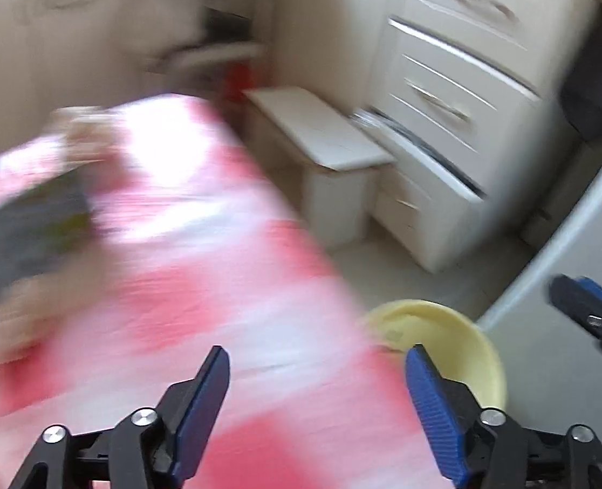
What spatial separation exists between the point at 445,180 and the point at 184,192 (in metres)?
0.48

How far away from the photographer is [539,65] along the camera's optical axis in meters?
0.35

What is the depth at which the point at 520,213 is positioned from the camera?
897 mm

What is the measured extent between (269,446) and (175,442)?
0.09m

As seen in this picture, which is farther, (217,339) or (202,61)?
(202,61)

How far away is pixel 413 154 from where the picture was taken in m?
0.61

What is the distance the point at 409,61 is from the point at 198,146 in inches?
19.34

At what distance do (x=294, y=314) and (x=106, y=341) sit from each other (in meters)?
0.12

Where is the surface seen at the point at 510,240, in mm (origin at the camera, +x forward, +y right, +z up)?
(950, 695, 25)

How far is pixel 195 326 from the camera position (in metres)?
0.18

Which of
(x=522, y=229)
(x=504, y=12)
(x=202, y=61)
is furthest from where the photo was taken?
(x=522, y=229)

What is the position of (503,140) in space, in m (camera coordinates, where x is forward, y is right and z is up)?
(0.468, 0.337, 0.182)

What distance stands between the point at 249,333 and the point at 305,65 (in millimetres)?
857

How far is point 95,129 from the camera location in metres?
0.26

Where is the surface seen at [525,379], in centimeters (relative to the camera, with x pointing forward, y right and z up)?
(40.9, 35.8, -21.0)

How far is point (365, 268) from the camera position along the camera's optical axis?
0.78 metres

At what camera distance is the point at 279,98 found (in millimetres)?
770

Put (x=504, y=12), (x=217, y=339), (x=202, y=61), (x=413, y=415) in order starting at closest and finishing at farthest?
(x=413, y=415)
(x=217, y=339)
(x=504, y=12)
(x=202, y=61)

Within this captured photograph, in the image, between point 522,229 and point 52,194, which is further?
point 522,229

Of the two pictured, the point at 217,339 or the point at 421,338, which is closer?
the point at 217,339

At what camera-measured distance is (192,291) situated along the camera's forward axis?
199mm

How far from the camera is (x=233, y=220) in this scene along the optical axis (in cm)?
24.2

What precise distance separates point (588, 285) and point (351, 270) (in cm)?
61.3
